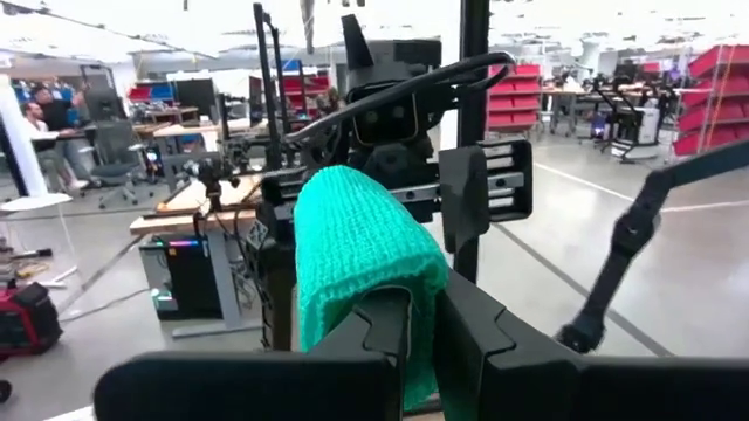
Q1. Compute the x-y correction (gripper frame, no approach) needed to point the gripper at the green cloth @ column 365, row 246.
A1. Left 0.5 inches, then up 0.7 inches.

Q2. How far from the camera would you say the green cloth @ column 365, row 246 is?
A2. Approx. 3.6 inches.

